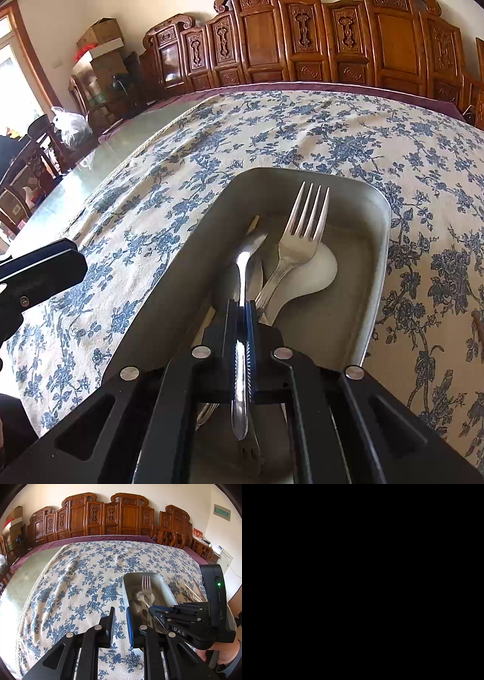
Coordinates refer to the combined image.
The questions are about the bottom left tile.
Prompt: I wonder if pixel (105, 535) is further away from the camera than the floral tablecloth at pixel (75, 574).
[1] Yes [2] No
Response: [1] Yes

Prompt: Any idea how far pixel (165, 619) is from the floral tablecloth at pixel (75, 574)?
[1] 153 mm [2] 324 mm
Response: [2] 324 mm

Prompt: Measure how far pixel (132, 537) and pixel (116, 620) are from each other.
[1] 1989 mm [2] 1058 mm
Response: [2] 1058 mm

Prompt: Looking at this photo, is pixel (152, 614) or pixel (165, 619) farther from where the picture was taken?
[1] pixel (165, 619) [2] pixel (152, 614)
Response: [2] pixel (152, 614)

